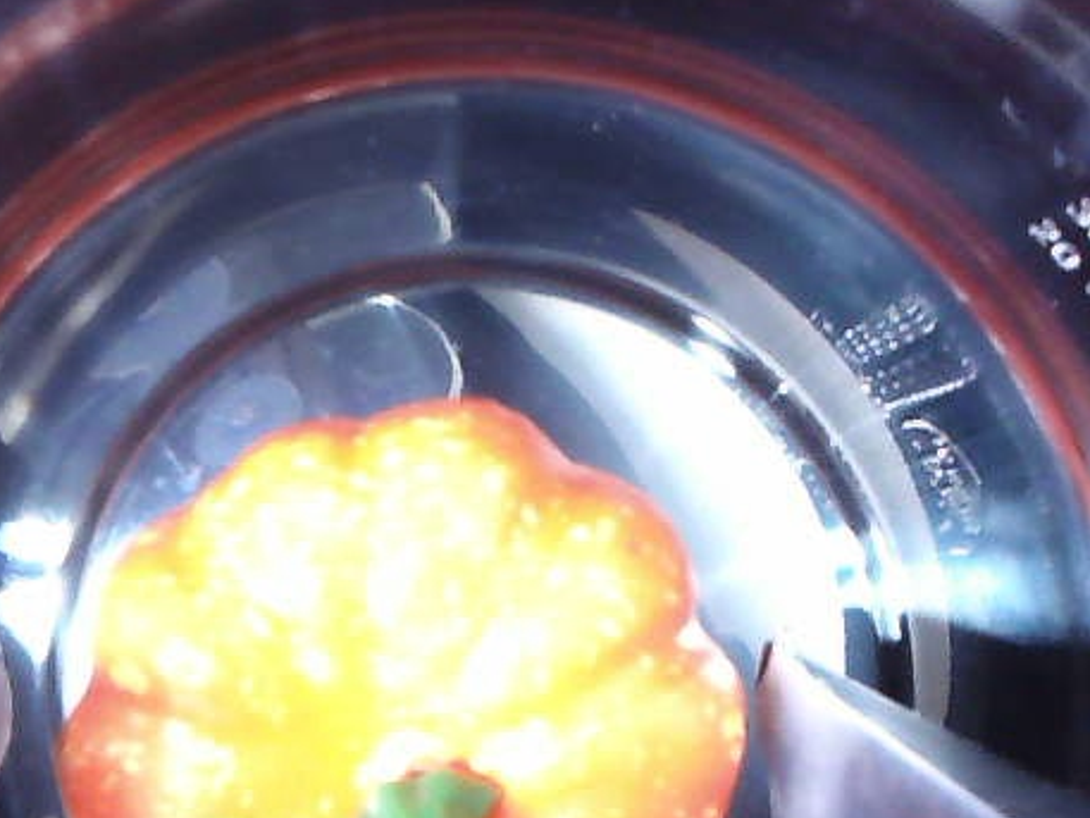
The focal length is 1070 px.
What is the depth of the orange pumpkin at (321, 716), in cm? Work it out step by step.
Real size: about 7.0 cm
Opposite edges: (70, 716), (745, 716)
Apparent size = 745 - 70 = 675 px
Distance = focal length * real size / apparent size = 1070 * 7.0 / 675 = 11.1 cm
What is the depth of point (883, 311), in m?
0.153
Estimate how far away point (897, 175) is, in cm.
14.0
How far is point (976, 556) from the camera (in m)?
0.153
